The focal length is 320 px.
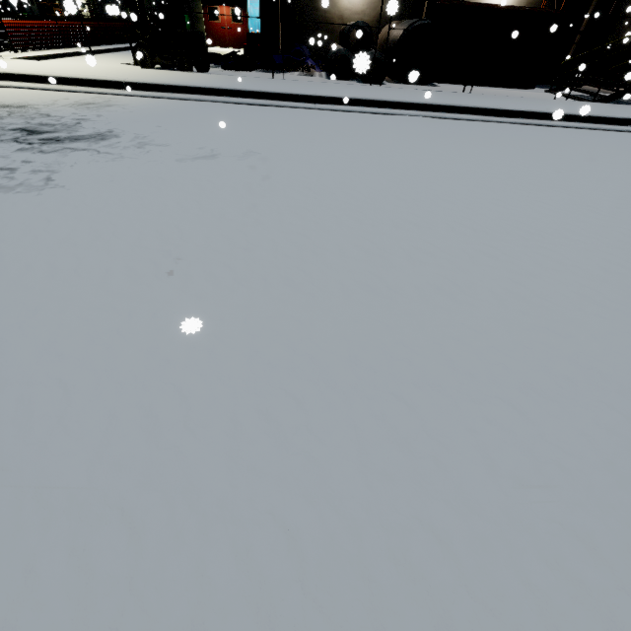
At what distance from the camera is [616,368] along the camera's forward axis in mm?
2131

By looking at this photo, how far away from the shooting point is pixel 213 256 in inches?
112

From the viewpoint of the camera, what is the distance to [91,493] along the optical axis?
54.6 inches

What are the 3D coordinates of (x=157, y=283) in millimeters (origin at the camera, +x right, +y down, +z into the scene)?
(-1253, -254, 2498)

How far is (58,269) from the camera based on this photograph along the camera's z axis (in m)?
2.55

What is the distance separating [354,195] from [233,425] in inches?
131

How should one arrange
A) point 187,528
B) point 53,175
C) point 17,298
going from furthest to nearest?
point 53,175 → point 17,298 → point 187,528

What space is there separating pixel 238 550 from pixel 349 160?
210 inches

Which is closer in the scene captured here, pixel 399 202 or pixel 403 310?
pixel 403 310

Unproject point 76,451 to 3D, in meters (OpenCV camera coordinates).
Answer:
(-1.15, 0.65, 1.52)

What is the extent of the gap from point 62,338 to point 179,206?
6.74ft

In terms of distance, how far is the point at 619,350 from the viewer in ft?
7.39

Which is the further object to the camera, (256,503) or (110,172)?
(110,172)

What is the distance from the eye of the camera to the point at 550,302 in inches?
103

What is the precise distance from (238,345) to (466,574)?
1.61 m

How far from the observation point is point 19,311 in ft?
7.15

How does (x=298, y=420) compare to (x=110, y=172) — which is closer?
(x=298, y=420)

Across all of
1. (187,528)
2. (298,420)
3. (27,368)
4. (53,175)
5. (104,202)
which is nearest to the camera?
(187,528)

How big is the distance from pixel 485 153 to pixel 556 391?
569 cm

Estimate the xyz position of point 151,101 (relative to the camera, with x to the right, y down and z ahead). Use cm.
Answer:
(-408, -532, 783)

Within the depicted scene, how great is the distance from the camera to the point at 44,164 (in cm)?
425

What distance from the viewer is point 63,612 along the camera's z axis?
1.11 meters

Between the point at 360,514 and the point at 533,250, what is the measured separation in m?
3.20
